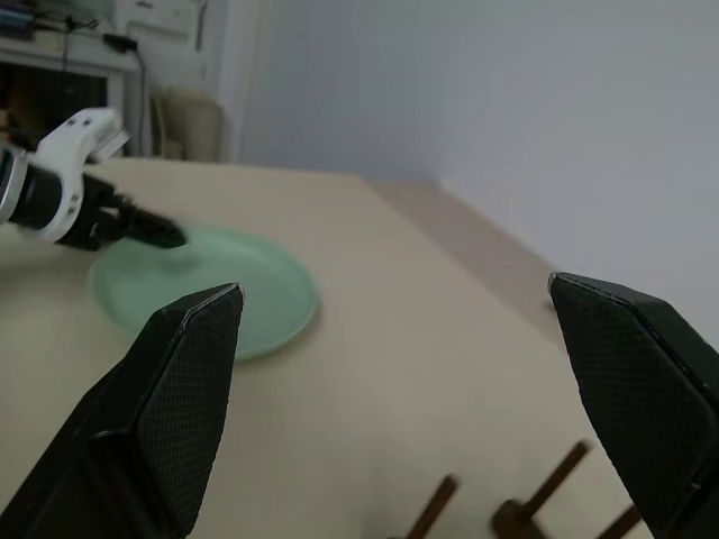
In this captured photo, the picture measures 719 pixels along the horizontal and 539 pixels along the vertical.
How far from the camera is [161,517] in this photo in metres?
0.06

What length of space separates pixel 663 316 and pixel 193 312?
78 mm

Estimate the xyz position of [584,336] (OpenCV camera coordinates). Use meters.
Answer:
(0.046, 0.013, 0.087)

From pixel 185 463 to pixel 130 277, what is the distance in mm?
375

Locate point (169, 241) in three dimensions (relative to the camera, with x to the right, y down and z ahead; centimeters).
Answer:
(-17.5, -2.6, 42.0)

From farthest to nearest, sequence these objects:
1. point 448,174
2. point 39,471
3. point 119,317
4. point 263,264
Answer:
1. point 448,174
2. point 263,264
3. point 119,317
4. point 39,471

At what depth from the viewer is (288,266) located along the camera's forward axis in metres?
0.48

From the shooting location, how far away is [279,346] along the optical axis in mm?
369

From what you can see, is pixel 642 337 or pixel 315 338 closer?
pixel 642 337

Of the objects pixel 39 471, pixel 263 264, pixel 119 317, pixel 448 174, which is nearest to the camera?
pixel 39 471

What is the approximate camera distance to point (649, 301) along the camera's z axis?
75 millimetres

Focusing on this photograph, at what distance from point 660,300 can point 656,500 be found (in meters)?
0.03

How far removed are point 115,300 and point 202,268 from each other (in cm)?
9.3

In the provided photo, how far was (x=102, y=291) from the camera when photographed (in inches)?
14.34

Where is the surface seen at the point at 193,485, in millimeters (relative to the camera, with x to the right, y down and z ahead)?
(-26, 35, 72)

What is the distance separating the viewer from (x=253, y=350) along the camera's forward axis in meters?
0.35

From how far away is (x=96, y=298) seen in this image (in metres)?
0.35

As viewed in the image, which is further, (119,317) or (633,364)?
(119,317)

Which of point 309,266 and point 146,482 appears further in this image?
point 309,266

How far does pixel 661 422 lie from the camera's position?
6.7cm

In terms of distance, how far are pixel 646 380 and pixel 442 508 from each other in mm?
193

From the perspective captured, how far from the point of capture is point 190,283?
0.42m
